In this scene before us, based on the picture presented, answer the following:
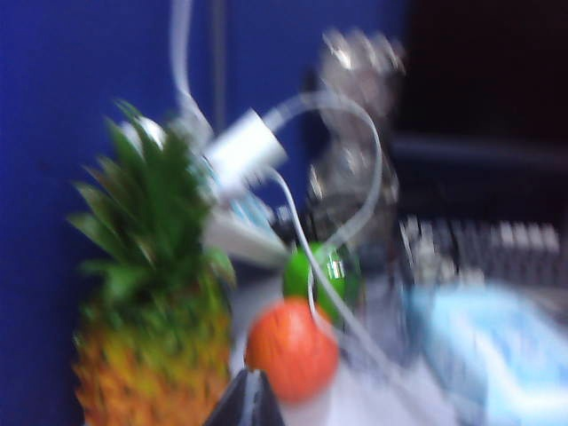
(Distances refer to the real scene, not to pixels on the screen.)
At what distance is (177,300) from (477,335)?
0.883 ft

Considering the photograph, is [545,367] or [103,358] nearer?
[103,358]

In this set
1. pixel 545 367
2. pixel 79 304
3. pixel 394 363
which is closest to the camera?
pixel 79 304

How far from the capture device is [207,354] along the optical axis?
10.40 inches

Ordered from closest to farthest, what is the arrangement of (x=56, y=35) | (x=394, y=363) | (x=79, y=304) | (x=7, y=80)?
(x=7, y=80), (x=56, y=35), (x=79, y=304), (x=394, y=363)

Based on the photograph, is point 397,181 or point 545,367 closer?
point 545,367

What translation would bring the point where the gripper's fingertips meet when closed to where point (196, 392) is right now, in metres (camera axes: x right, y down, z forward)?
(-0.053, 0.079, 0.170)

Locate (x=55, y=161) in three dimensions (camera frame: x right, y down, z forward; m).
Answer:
(-0.134, -0.030, 0.231)

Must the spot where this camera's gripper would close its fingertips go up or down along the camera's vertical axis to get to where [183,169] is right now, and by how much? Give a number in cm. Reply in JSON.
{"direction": "up", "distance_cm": 6.3}

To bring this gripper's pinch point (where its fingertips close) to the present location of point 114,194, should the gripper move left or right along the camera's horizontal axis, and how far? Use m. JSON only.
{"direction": "left", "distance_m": 0.087}

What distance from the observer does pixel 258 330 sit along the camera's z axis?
0.329 meters

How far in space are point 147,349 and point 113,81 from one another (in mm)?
186

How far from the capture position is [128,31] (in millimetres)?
306

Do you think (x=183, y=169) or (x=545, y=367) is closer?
(x=183, y=169)

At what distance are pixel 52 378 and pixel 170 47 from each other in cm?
29.6

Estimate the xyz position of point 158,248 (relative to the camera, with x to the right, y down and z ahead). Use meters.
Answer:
(-0.074, 0.019, 0.225)

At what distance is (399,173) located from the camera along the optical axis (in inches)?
19.21

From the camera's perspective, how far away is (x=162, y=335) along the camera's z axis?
0.782 feet

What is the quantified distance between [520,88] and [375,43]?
0.166 meters

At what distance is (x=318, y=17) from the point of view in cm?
53.7

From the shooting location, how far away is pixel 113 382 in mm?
243

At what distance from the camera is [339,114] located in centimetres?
48.5

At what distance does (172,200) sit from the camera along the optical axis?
0.739ft

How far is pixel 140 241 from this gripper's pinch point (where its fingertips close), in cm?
14.8

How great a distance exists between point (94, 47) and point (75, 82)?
0.109 ft

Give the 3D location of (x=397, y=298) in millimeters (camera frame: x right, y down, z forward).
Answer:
(121, 97, 462)

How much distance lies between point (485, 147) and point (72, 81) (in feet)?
1.276
